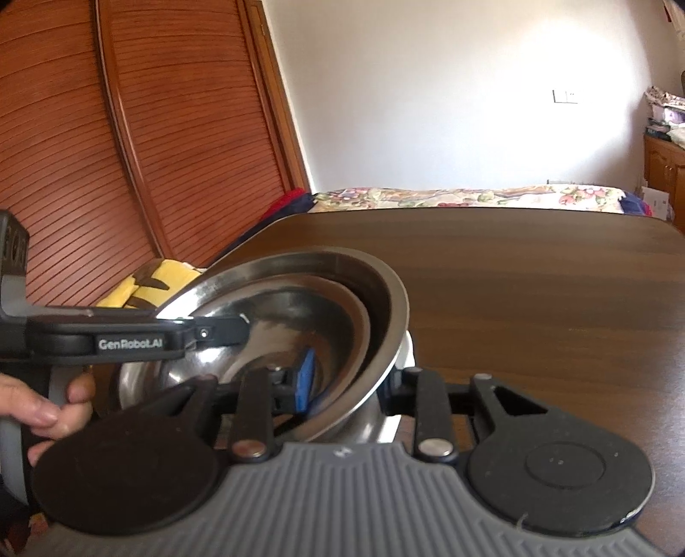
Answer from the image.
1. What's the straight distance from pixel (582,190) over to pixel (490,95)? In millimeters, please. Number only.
943
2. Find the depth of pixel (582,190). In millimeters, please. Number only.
978
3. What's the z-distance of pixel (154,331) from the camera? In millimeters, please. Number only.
155
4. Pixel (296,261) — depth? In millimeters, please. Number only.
189
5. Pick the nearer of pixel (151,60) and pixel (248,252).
pixel (248,252)
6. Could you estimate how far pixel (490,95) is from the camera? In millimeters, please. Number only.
1539
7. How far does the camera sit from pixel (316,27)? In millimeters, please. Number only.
1706
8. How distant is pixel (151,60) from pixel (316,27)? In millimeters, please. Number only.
1512
